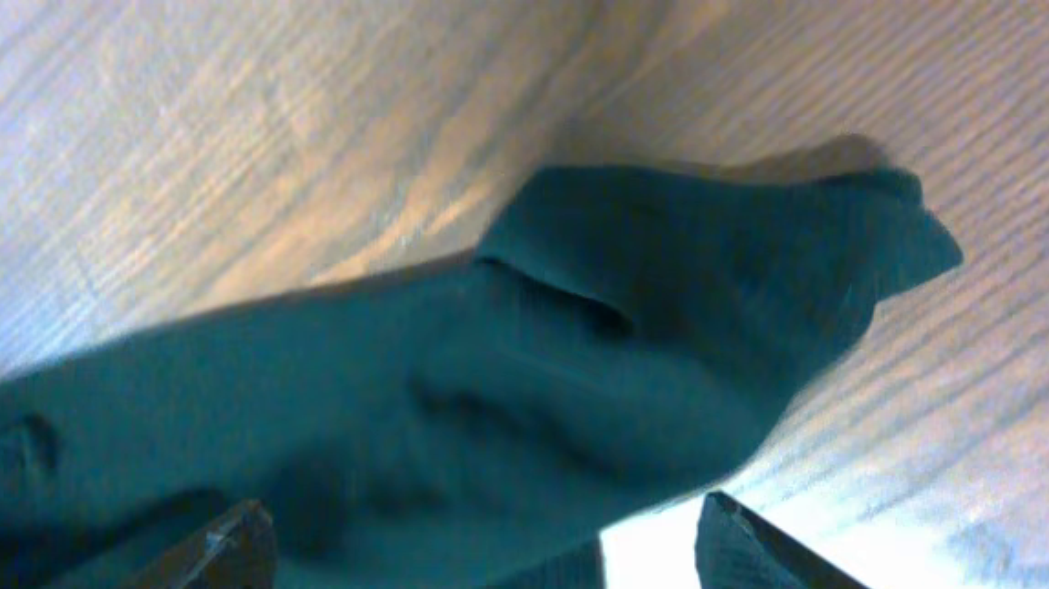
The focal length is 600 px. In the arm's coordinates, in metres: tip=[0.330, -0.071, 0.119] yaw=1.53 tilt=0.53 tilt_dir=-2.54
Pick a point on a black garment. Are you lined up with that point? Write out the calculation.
Black garment: at (455, 412)
Spot straight below the gripper: (598, 420)
Offset right in the picture ≈ -0.058 m
Offset up in the picture ≈ 0.000 m
Picture right, in the arm's axes = (cos(yaw), sin(yaw)) = (cos(1.53), sin(1.53)) = (0.041, 0.999)
Picture up, in the arm's axes = (-sin(yaw), cos(yaw)) = (-0.999, 0.041)
Move = offset right × picture right + offset up × picture up = -0.058 × (0.041, 0.999) + 0.000 × (-0.999, 0.041) = (-0.002, -0.058) m
Goal = tip + move = (0.330, -0.071) + (-0.002, -0.058) = (0.328, -0.129) m
Distance to move = √((-0.002)² + (-0.058)²) = 0.058 m
Lined up (within 0.02 m)? 0.058 ≥ 0.02, so no
